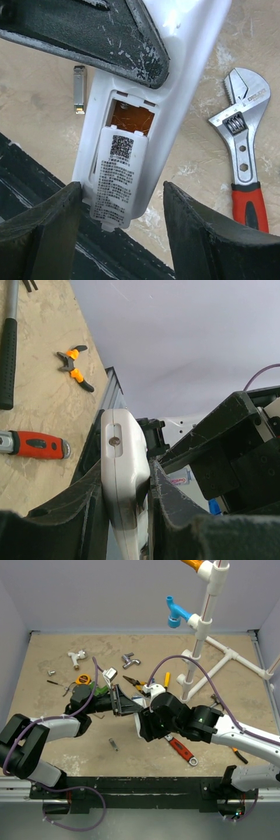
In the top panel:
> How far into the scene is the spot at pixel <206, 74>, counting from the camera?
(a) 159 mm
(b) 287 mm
(b) 287 mm
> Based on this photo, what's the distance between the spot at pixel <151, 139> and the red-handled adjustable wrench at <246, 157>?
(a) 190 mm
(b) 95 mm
(a) 190 mm
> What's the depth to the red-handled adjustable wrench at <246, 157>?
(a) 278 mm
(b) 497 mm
(a) 278 mm
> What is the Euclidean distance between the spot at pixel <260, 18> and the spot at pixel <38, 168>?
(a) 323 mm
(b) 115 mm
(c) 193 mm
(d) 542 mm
(a) 323 mm
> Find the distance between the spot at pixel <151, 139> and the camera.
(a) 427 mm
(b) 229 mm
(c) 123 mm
(c) 123 mm
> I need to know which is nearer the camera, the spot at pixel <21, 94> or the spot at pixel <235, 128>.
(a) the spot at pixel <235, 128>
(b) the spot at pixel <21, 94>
(a) the spot at pixel <235, 128>
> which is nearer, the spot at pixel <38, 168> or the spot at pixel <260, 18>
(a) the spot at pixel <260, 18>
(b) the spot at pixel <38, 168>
(a) the spot at pixel <260, 18>
